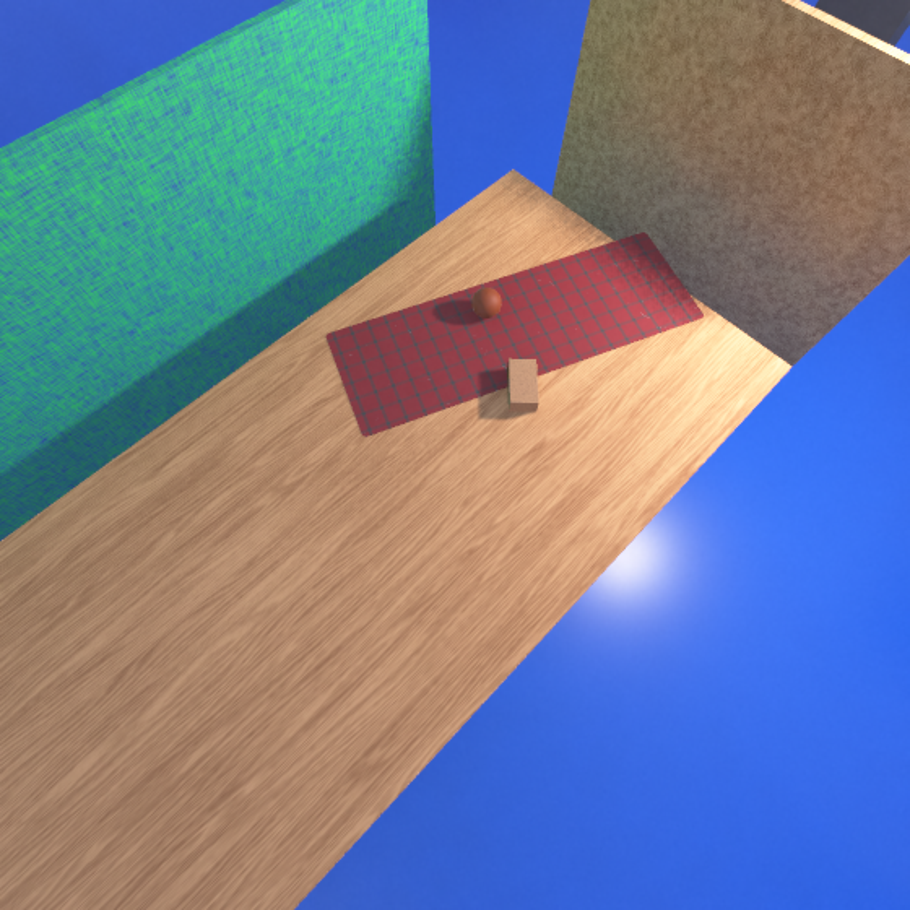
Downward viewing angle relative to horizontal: 67 degrees
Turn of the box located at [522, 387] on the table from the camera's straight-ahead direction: 0 degrees
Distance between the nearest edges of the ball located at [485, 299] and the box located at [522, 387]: 10.4 cm
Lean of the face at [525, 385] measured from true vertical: 90 degrees
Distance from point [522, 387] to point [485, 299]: 18.6 cm
